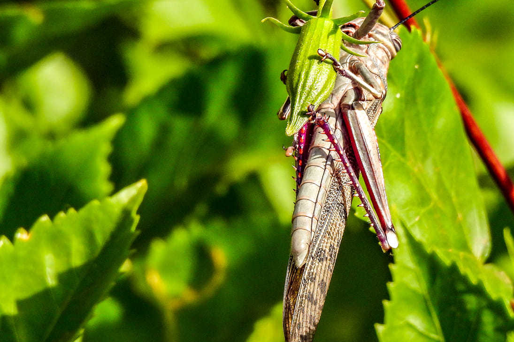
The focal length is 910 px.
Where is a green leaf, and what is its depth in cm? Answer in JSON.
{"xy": [428, 156], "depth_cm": 17.0}
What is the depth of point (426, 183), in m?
0.169
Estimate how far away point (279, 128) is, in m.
0.227
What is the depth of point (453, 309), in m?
0.145
